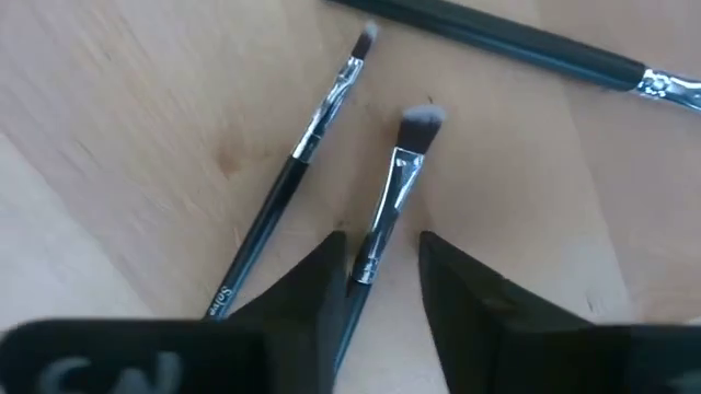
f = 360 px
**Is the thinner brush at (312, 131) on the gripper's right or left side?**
left

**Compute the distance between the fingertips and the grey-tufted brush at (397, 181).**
2.6cm

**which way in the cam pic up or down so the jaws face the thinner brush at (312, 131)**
up

